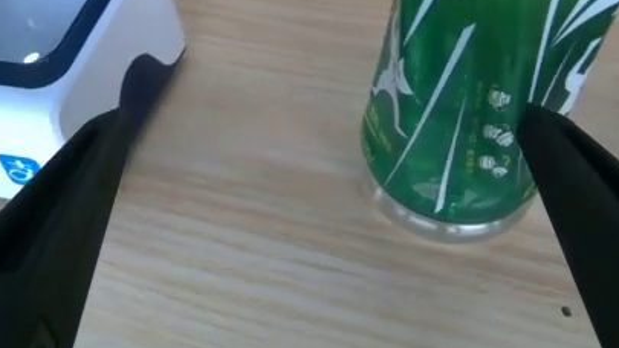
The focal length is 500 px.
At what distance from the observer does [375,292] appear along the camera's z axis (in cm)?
18.9

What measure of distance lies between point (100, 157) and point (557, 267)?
0.169 m

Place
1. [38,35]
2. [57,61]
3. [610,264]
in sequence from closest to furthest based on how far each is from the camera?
[610,264] → [57,61] → [38,35]

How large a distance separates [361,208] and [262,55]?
0.350 ft

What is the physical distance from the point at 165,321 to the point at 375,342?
2.99 inches

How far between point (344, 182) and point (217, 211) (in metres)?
0.055

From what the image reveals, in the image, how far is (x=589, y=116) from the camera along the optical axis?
238 mm

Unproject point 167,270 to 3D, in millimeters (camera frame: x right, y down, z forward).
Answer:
(-56, 38, 195)

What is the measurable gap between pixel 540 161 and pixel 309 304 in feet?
0.336

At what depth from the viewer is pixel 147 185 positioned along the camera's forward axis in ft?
0.712

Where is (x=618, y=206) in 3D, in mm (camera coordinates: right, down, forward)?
(55, 6, 91)

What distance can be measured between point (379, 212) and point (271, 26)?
13.3 centimetres

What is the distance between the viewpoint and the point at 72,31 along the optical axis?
18.2 cm

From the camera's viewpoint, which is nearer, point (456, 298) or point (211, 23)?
point (456, 298)

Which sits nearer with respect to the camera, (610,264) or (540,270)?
(610,264)

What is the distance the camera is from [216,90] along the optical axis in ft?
0.818

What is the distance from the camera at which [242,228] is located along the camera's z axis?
20.5cm

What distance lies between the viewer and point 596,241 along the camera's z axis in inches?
3.68

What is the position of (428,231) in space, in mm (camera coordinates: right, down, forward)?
(47, 22, 201)

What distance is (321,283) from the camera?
7.53 inches

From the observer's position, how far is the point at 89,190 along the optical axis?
94 millimetres

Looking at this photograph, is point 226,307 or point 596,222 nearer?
point 596,222

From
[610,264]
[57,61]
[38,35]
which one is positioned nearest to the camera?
[610,264]
